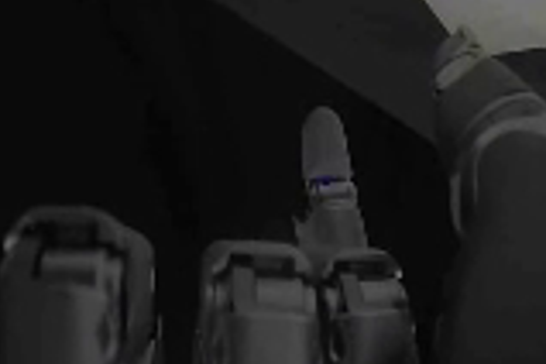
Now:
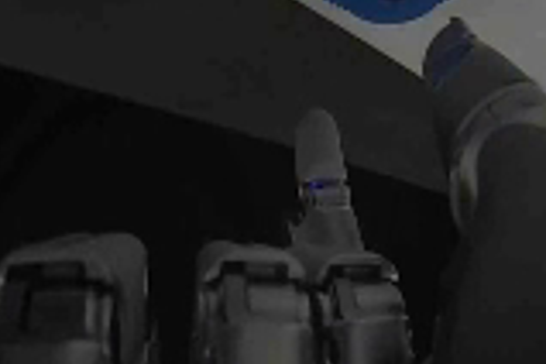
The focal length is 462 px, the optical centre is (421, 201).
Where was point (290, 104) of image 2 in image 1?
out of view
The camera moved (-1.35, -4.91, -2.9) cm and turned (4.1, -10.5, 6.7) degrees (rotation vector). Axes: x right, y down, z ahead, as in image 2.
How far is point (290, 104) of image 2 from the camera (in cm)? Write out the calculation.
In image 1: out of view, so can't triangulate
Depth ~ 28.0 cm
